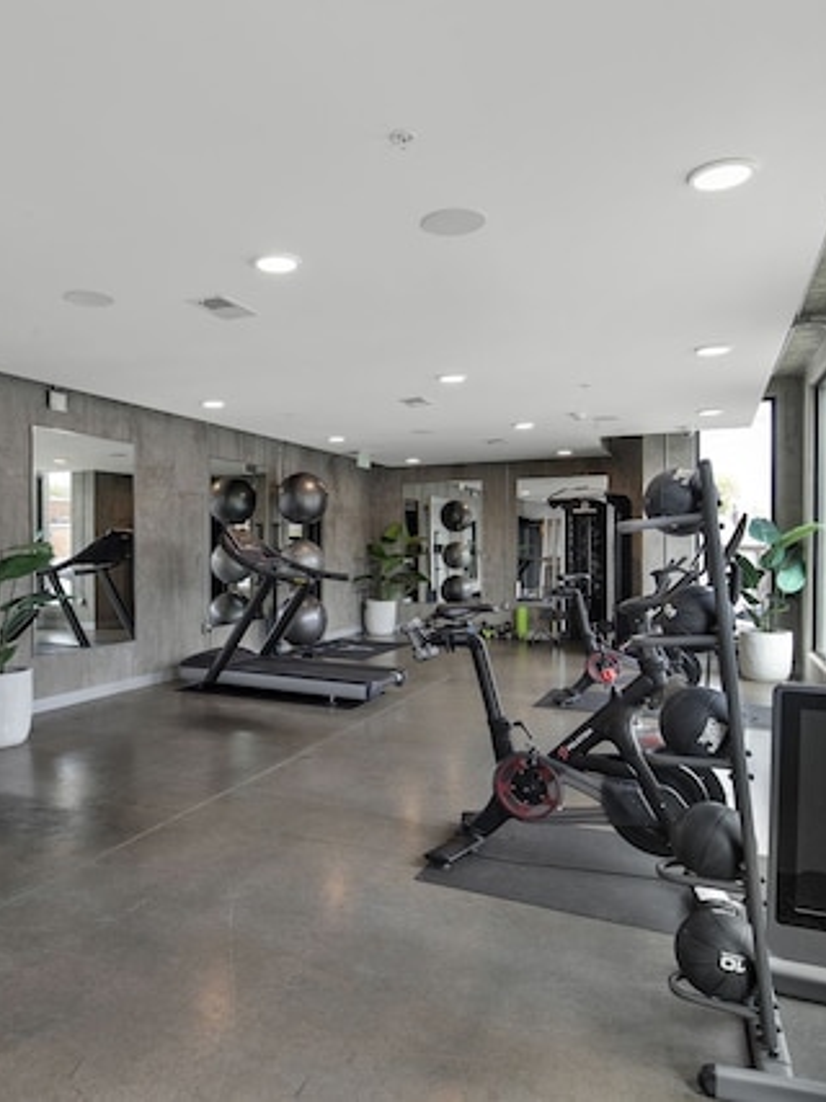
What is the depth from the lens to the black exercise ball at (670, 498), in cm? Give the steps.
Edges: (673, 468), (673, 535)
Physical span across the view ≈ 22.2 cm
Span in pixels = 535 - 468 = 67 px
Focal length ≈ 780 px
Distance from the camera = focal length × physical span / span in pixels = 780 × 22.2 / 67 = 258.4 cm
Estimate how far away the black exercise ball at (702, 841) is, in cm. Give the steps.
Edges: (710, 801), (710, 880)
Physical span across the view ≈ 24.8 cm
Span in pixels = 880 - 801 = 79 px
Distance from the camera = focal length × physical span / span in pixels = 780 × 24.8 / 79 = 244.9 cm
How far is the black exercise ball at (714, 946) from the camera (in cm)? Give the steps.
Edges: (713, 901), (713, 999)
Physical span across the view ≈ 29.7 cm
Span in pixels = 999 - 901 = 98 px
Distance from the camera = focal length × physical span / span in pixels = 780 × 29.7 / 98 = 236.4 cm
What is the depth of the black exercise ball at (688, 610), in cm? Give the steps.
Edges: (664, 610), (715, 610)
Physical span across the view ≈ 16.9 cm
Span in pixels = 715 - 664 = 51 px
Distance from the camera = focal length × physical span / span in pixels = 780 × 16.9 / 51 = 258.5 cm
